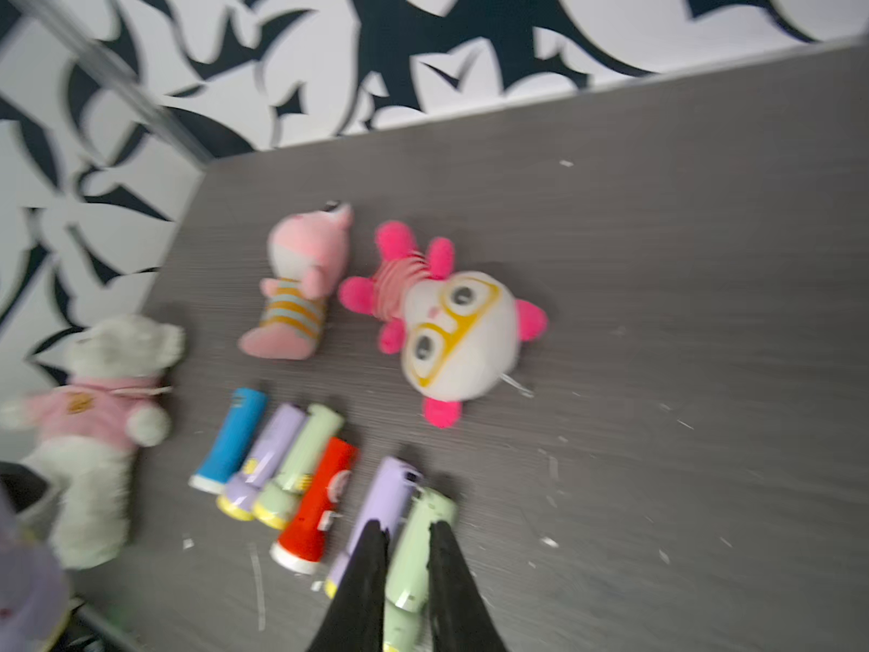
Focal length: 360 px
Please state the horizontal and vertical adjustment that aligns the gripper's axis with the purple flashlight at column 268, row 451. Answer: Left by 6.3 inches; down by 7.8 inches.
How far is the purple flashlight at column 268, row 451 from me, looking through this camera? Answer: Around 15.5 inches.
